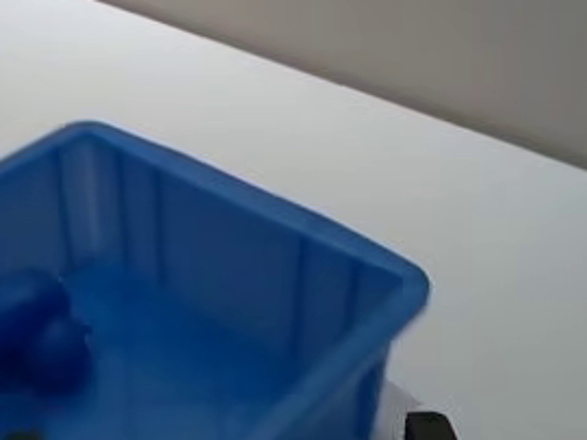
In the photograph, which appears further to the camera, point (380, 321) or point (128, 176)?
point (128, 176)

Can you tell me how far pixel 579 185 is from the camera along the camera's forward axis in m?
0.49

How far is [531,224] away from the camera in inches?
17.97

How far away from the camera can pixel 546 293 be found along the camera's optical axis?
41.3 cm

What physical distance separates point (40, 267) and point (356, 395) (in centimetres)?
15.9

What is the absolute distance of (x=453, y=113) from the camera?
543mm

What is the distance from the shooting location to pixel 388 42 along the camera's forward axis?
54.6cm

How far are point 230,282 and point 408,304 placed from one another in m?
0.09

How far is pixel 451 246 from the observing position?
0.44 metres

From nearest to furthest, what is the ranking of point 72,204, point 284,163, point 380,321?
point 380,321
point 72,204
point 284,163

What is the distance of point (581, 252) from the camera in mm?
440

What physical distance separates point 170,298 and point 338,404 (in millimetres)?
120

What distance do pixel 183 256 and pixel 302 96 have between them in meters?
0.21

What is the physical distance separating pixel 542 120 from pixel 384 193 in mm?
111

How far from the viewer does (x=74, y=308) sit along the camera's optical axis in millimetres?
375

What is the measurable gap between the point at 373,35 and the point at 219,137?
0.402ft

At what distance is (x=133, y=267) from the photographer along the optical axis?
39.5 cm

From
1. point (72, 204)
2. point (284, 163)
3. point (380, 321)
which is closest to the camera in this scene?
point (380, 321)

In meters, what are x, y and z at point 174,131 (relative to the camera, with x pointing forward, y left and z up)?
(0.516, 0.073, 0.054)

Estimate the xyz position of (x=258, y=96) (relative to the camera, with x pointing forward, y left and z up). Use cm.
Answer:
(55.0, 2.3, 7.9)

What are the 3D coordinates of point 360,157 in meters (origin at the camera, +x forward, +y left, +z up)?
(0.500, -0.038, 0.036)

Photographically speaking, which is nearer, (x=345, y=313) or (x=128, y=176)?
(x=345, y=313)

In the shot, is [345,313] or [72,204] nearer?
[345,313]
